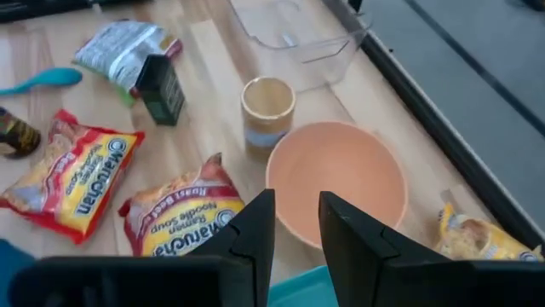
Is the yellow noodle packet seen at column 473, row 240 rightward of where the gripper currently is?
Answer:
yes
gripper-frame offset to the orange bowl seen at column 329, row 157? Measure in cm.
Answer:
6.2 cm to the right; 7.2 cm down; 23.5 cm forward
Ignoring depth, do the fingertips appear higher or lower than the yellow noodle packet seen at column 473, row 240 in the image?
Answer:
higher
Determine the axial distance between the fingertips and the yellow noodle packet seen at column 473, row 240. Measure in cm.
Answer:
about 15.5 cm
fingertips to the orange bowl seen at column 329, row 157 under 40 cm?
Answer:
yes
